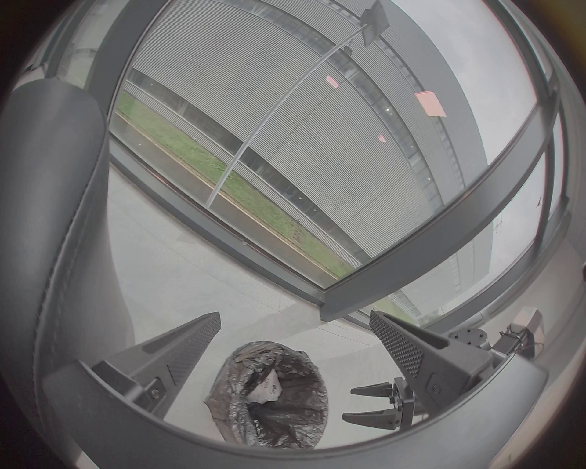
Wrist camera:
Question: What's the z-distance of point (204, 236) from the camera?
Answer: 0.571 m

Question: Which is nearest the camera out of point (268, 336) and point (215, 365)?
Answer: point (215, 365)

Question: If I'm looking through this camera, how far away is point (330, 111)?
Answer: 0.391 m

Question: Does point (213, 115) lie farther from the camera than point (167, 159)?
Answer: no

